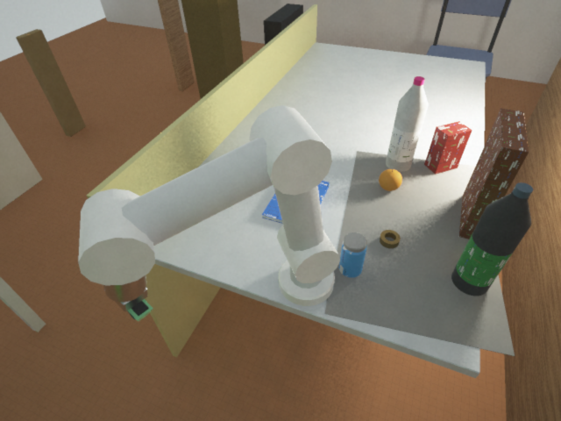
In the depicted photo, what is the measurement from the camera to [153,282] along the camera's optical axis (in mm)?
1210

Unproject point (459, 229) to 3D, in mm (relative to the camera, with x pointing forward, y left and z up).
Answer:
(1033, -519, -55)

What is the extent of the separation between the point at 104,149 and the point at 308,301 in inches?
92.74

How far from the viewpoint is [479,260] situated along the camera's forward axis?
0.801 meters

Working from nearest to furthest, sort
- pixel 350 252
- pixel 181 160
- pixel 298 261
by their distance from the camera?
pixel 298 261 → pixel 350 252 → pixel 181 160

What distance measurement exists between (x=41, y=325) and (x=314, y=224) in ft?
5.034

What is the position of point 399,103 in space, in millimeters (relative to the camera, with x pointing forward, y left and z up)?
(1105, -367, 329)

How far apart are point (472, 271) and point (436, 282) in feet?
0.335

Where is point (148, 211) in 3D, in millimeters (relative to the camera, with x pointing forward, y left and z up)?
(554, 205, -2)

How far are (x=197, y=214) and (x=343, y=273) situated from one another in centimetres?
48.2

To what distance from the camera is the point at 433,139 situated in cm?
118.1

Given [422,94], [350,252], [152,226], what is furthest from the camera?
[422,94]

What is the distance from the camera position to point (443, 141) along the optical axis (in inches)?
44.79

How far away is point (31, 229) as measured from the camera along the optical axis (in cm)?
207.1

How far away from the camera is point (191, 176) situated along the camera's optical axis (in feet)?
1.876

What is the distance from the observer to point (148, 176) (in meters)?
1.049

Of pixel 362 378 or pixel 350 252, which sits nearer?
pixel 350 252

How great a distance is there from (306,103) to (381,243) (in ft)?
2.816

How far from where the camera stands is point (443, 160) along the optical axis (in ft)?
3.892

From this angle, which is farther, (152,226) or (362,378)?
(362,378)

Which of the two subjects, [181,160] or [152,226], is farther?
[181,160]

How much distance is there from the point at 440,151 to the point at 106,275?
3.416 ft

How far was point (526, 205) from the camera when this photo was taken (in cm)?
70.2
